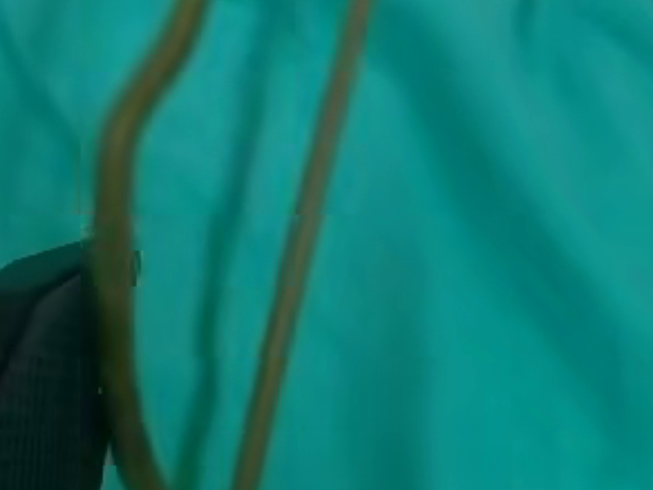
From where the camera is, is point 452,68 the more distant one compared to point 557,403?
Yes
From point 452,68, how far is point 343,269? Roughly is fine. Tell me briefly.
About 6 centimetres, straight-line.
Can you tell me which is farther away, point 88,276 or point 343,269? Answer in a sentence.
It's point 343,269.
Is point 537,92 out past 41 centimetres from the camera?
No
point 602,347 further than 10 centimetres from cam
Yes
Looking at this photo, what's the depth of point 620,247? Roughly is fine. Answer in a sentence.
Its depth is about 20 centimetres.
